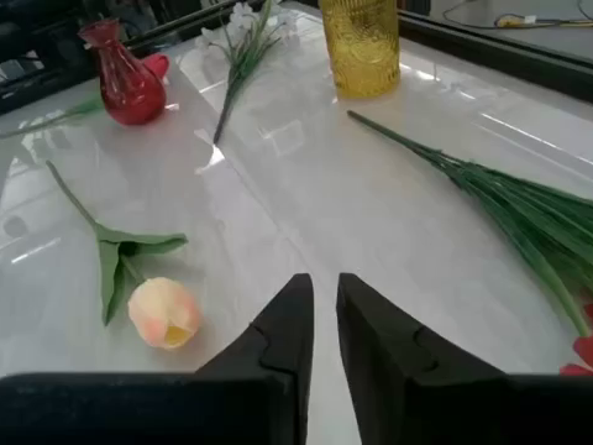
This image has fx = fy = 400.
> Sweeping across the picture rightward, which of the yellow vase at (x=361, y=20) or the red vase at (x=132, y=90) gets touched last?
the yellow vase
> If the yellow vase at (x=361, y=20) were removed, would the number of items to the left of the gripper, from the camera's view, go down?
no
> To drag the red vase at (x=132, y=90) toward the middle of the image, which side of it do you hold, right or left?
right
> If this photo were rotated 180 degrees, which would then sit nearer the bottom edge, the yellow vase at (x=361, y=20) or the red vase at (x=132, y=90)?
the yellow vase
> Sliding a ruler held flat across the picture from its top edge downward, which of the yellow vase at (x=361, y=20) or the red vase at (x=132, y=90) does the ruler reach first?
the yellow vase
